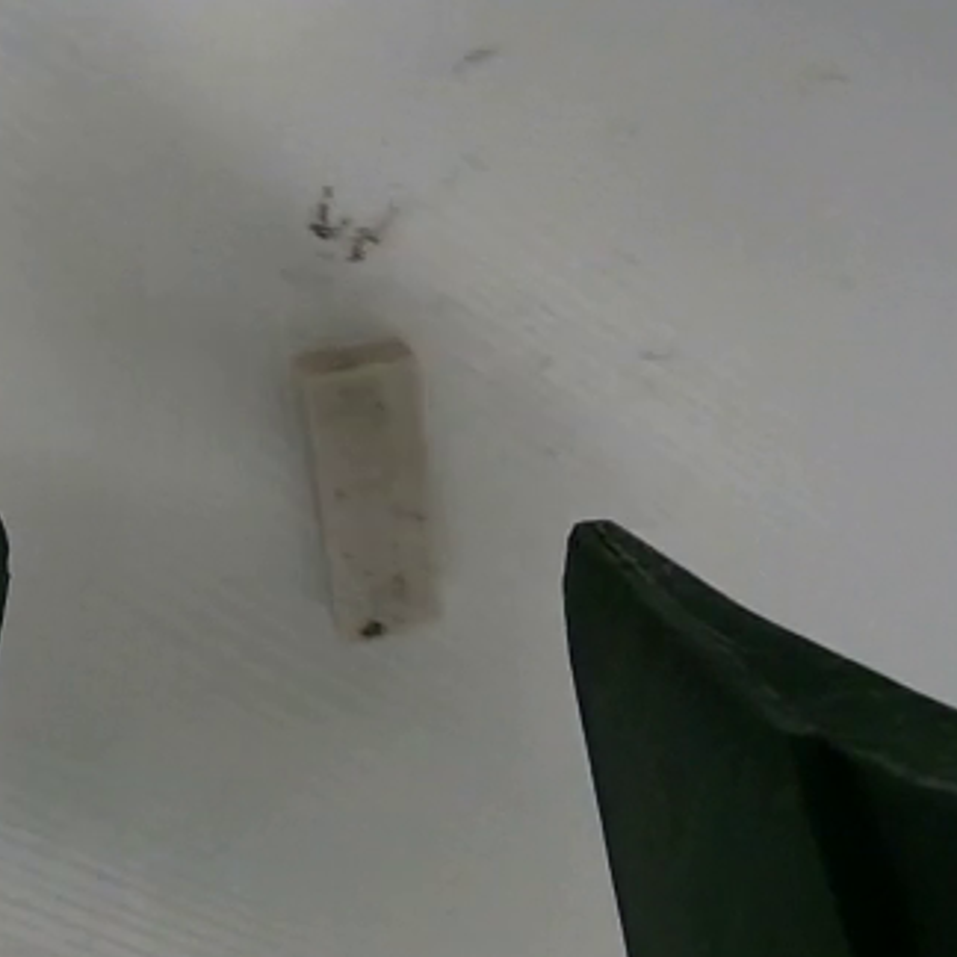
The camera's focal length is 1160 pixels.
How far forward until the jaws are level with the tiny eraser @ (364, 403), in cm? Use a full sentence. Counting only the direction the gripper points, the tiny eraser @ (364, 403) is ahead of the jaw tips by 4.9 centimeters.
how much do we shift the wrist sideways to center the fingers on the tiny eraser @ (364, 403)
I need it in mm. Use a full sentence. Seen from the wrist camera, the tiny eraser @ (364, 403) is offset from the fingertips by 13 millimeters to the right.
